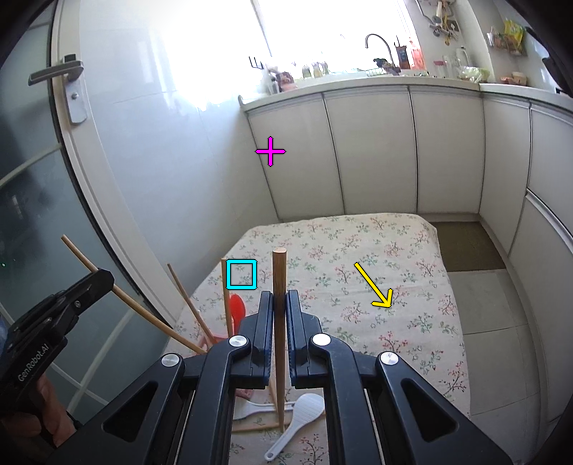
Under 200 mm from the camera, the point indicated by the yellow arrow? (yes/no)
No.
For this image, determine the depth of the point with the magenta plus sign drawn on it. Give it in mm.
1097 mm.
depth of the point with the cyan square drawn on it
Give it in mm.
596 mm.
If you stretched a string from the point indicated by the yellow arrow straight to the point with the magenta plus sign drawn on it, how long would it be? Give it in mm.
968 mm.
